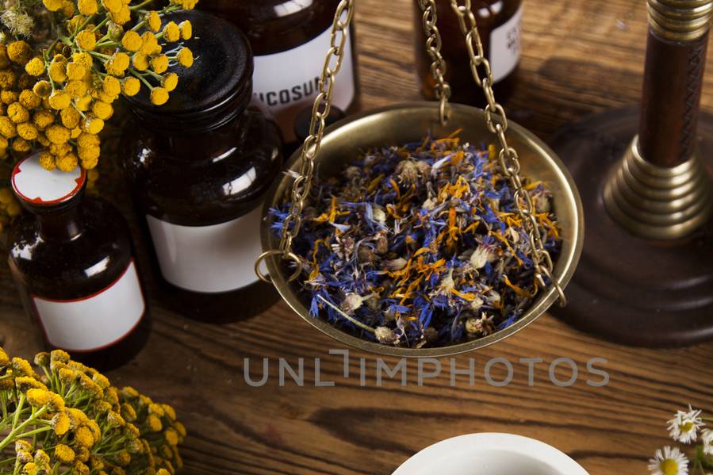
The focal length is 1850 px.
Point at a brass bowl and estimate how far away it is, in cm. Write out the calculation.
Location: (414, 132)
Opposite edges: (266, 208), (581, 206)
Size in pixels = sqrt((581 - 266)**2 + (208 - 206)**2) = 315 px
Actual size ~ 13.8 cm
Distance = focal length * actual size / size in pixels = 1850 * 13.8 / 315 = 81.0 cm
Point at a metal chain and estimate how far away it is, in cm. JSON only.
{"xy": [465, 14], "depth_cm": 78.6}
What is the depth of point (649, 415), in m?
0.807
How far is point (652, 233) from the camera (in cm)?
84.3
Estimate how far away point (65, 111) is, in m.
0.729
